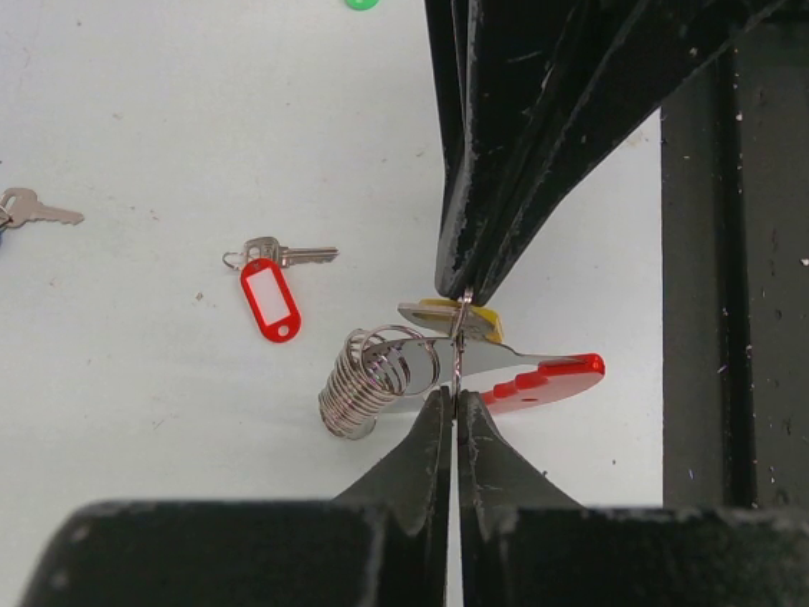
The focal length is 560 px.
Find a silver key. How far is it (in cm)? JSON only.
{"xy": [20, 203], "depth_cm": 32.5}
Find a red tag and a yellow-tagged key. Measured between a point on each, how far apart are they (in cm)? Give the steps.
Red tag: at (263, 281), depth ≈ 30.0 cm
Yellow-tagged key: at (435, 314), depth ≈ 13.8 cm
Gap in the image plane ≈ 10.3 cm
Depth gap = 30.0 - 13.8 = 16.2 cm
Distance = sqrt(gap in the image plane^2 + depth gap^2) = sqrt(10.3^2 + 16.2^2) = 19.2 cm
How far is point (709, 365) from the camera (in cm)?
28.7
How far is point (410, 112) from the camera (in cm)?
32.8
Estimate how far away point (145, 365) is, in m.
0.30
